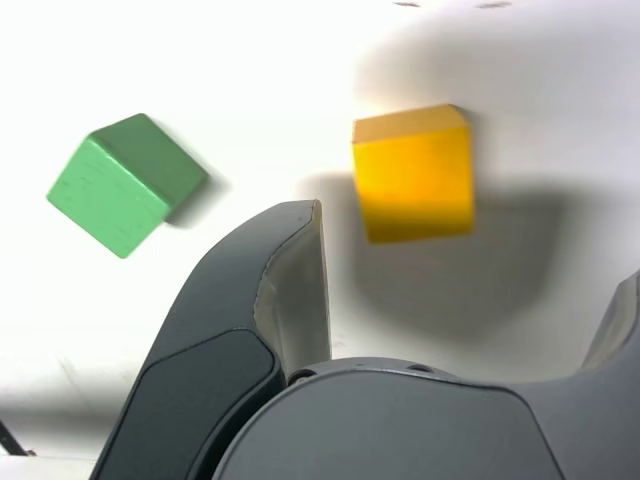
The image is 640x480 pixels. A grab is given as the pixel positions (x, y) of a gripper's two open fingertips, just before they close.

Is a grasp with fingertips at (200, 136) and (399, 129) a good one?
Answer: No

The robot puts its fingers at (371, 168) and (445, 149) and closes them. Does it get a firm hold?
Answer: No

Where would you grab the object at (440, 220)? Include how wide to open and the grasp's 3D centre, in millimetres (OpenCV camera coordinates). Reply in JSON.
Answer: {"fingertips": [[335, 175], [486, 152]], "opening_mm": 62, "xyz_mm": [38, -32, 163]}

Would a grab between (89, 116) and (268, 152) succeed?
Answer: No

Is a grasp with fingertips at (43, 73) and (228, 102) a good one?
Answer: No

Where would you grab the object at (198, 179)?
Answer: [[62, 157], [228, 193]]

